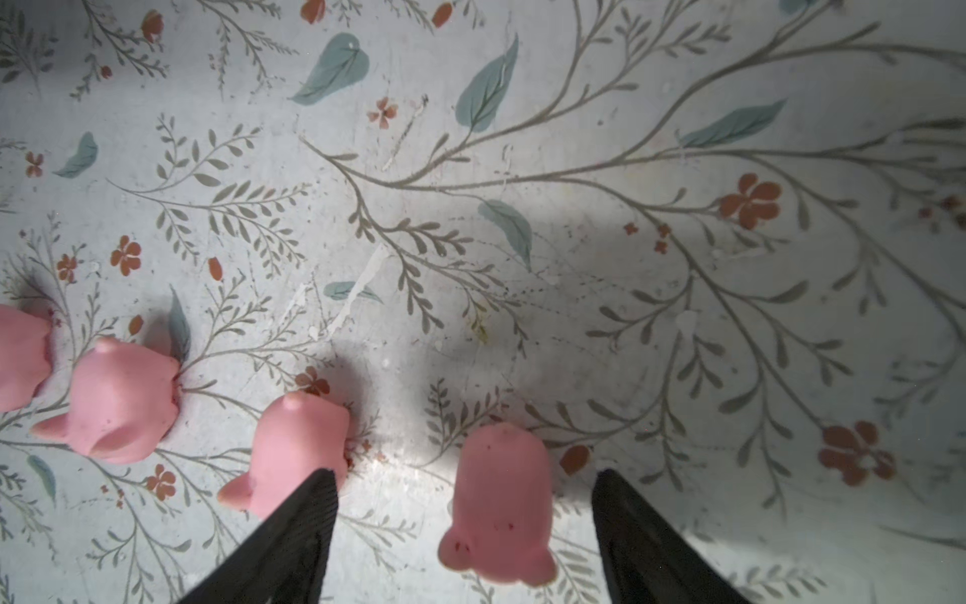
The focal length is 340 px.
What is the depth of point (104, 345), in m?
0.126
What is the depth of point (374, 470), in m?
0.131
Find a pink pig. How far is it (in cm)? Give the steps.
Position in the image: (494, 542)
Edge pixels: (454, 491), (551, 514)
Apparent size = √((551 - 454)² + (514 - 491)²) = 100 px
Real size ≈ 2.9 cm
Depth = focal length · real size / apparent size = 340 · 2.9 / 100 = 9.9 cm
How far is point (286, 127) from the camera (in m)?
0.134
